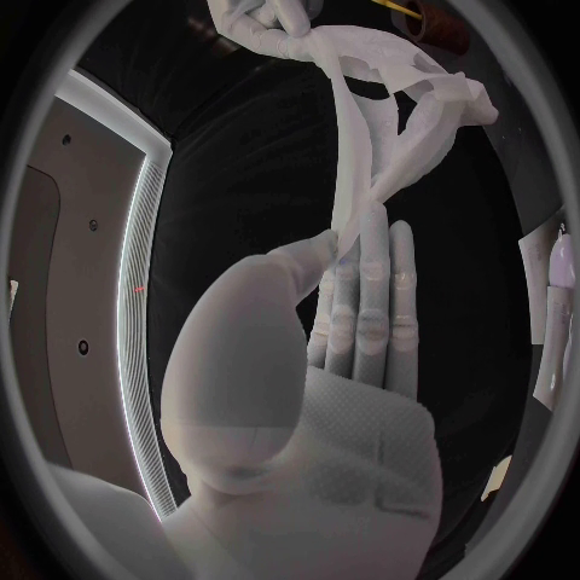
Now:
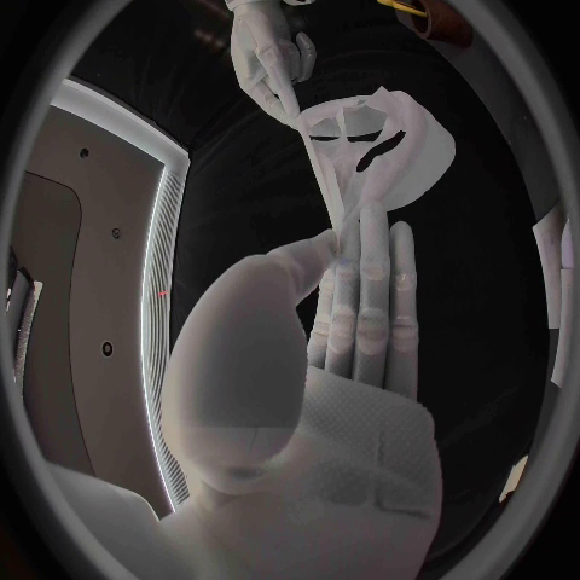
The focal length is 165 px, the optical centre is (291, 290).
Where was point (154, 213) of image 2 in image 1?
[132, 205]
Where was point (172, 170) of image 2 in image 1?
[153, 161]
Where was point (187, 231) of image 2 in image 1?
[166, 225]
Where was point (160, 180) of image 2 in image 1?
[140, 170]
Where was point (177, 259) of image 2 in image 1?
[154, 253]
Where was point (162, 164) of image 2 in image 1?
[143, 154]
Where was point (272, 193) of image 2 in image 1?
[253, 190]
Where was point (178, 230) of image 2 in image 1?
[156, 223]
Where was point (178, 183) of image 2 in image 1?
[158, 173]
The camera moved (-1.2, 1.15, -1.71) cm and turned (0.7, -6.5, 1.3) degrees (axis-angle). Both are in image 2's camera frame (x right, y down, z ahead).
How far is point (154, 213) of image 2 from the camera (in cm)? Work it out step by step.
Same point in image 1: (132, 205)
Lens distortion: too large to triangulate
Depth ≈ 96.8 cm
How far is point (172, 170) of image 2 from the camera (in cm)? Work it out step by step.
Same point in image 1: (153, 161)
Lens distortion: too large to triangulate
Depth ≈ 105.6 cm
